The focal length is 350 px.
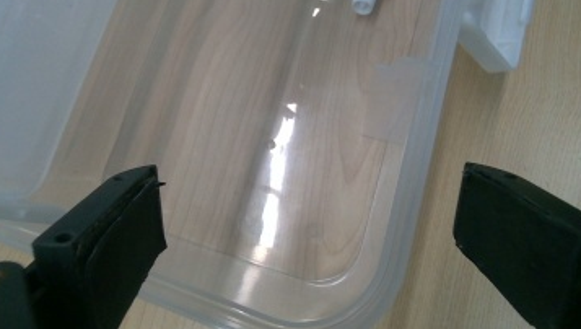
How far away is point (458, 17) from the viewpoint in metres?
0.163

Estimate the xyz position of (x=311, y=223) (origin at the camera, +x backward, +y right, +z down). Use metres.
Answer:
(-0.211, 0.012, 0.035)

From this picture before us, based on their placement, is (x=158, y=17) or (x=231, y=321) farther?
(x=158, y=17)

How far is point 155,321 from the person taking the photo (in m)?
0.209

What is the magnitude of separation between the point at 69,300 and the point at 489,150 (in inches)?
8.38

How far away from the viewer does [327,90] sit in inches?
8.84

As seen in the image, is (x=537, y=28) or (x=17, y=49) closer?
(x=537, y=28)

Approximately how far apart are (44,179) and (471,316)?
0.283 metres

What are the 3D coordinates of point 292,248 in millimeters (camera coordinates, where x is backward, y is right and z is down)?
(-209, 1, 49)

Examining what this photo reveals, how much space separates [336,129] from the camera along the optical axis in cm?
21.9

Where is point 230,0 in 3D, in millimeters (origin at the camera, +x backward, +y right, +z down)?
(-247, -43, -117)

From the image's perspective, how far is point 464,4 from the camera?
0.161 m

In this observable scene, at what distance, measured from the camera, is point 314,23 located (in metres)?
0.235

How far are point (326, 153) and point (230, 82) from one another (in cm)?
8.1

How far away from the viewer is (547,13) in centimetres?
21.7

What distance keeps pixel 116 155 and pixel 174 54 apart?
0.269 feet

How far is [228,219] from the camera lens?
21.7 centimetres

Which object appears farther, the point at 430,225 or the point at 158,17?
the point at 158,17

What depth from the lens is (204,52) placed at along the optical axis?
24.2 centimetres

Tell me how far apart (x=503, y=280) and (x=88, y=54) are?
11.28 inches
